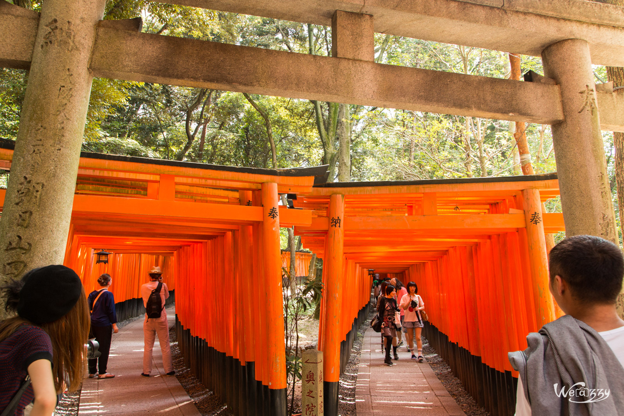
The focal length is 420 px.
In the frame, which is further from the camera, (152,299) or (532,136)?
(532,136)

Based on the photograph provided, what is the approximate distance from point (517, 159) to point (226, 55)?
1013 cm

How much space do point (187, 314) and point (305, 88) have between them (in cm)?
773

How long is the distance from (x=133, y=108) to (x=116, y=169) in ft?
45.2

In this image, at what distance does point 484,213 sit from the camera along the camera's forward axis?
7.18 meters

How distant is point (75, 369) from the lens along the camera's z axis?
1.80 metres

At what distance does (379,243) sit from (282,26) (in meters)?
12.1

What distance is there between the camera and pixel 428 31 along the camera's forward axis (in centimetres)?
391

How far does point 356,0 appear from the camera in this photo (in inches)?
140

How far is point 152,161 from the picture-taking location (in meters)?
4.46

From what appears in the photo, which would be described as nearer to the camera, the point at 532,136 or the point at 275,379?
the point at 275,379

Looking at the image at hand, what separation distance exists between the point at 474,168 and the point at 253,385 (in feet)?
44.2

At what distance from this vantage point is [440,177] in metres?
14.7

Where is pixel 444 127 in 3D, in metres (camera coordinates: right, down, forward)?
(3.98, -2.44, 12.80)

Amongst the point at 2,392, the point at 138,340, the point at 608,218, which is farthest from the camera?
the point at 138,340

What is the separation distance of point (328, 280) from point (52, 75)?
4129 mm

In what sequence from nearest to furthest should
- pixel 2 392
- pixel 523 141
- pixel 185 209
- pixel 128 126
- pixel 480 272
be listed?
pixel 2 392 → pixel 185 209 → pixel 480 272 → pixel 523 141 → pixel 128 126

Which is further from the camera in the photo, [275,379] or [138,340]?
[138,340]

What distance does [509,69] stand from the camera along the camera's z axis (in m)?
12.9

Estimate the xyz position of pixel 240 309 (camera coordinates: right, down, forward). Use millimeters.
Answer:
(-977, 1377, 5762)

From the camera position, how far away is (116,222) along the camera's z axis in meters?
5.26

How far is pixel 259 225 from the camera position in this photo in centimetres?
521

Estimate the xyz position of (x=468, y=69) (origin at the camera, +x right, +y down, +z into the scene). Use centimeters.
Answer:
(418, -370, 1135)
